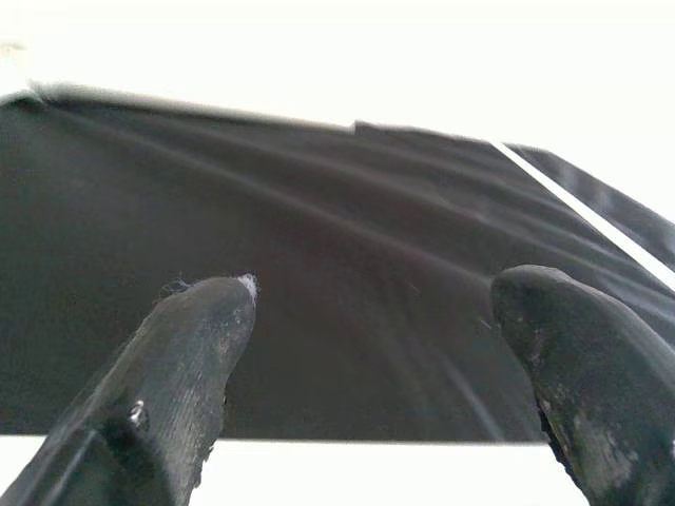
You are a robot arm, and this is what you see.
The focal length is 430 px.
Question: Between pixel (94, 401) and pixel (537, 363), which is at greater depth? Reply in plain English.
Answer: Pixel (537, 363) is farther.

Question: Distance of pixel (531, 294) from the lens (mm)? Reply in plain English.
Answer: Estimated at 85 mm.

Question: what depth is pixel (609, 480) at
Answer in mm. Reply in plain English.
Answer: Estimated at 62 mm.

Question: In the actual world, pixel (94, 401) is how far from pixel (531, 294) (mm)? Reply in plain English.
Answer: Roughly 78 mm.

Question: How far off is pixel (629, 313) from whoever took this picture (mm)? Reply in plain English.
Answer: Pixel (629, 313) sits about 70 mm away.

